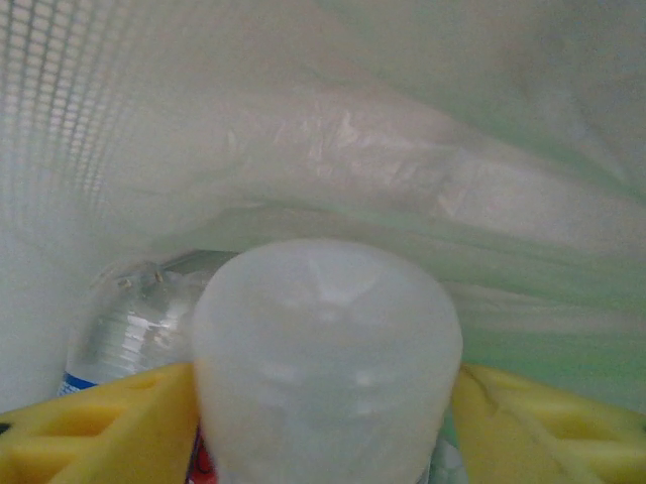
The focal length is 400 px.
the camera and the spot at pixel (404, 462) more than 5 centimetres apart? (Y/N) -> Y
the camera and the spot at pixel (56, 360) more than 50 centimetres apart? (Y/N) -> N
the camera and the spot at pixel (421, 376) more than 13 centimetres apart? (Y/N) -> N
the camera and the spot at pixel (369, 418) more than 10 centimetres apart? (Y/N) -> N
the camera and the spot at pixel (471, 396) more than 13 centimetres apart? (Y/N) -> N
